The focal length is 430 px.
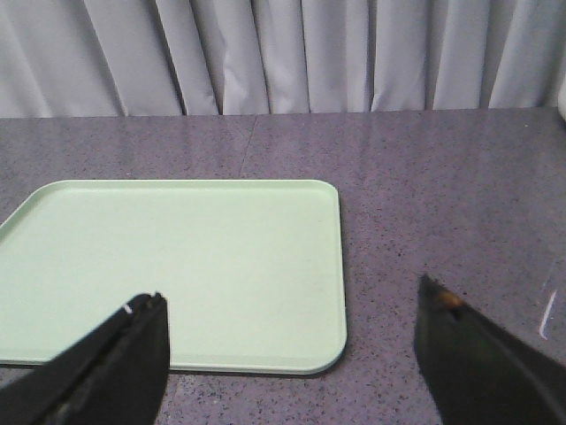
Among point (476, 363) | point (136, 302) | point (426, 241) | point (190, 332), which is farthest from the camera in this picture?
point (426, 241)

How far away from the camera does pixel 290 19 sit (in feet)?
2.167

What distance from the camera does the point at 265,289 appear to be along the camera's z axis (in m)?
0.405

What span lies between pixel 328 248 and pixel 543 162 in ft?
1.067

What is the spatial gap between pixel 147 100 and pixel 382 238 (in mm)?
499

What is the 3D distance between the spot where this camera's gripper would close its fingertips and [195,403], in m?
0.241

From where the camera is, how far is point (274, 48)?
2.277 feet

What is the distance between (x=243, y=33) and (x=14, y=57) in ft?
1.286

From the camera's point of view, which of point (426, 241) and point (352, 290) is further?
point (426, 241)

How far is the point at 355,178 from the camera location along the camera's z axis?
55.9cm

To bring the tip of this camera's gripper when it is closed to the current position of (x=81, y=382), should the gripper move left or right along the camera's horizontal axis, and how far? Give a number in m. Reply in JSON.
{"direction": "left", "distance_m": 0.036}

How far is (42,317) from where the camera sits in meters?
0.392

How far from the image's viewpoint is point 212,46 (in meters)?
0.708

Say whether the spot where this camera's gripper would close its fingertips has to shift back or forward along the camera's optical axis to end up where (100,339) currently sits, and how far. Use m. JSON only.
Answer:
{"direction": "back", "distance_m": 0.028}

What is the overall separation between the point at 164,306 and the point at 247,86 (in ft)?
2.151

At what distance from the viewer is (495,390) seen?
0.076m

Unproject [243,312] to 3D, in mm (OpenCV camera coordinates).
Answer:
(-32, 96, 383)

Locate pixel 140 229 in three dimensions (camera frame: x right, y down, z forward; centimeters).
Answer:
(-15.5, 3.0, 48.3)

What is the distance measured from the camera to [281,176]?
0.573 metres

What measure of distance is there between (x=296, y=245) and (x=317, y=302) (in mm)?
79

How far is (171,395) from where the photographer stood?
32.5 cm

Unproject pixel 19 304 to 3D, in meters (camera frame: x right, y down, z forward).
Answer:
(-0.241, 0.094, 0.407)

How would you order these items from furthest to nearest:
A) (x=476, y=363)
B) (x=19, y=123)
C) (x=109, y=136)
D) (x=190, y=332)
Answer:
(x=19, y=123) → (x=109, y=136) → (x=190, y=332) → (x=476, y=363)

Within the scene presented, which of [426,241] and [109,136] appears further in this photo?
[109,136]

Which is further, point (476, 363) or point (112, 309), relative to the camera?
point (112, 309)

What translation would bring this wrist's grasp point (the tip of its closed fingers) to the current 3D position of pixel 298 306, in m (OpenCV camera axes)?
(0.013, 0.060, 0.268)

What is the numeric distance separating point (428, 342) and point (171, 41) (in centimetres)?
68.7
